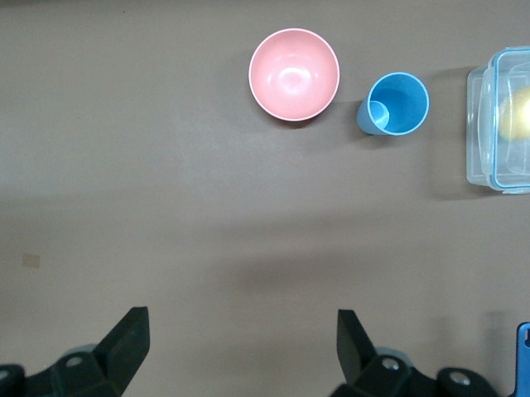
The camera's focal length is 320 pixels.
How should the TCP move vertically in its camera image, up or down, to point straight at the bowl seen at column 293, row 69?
up
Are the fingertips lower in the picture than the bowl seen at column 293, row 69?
yes
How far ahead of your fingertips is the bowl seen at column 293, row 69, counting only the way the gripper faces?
about 0.371 meters
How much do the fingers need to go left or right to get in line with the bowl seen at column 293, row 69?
0.056 meters right
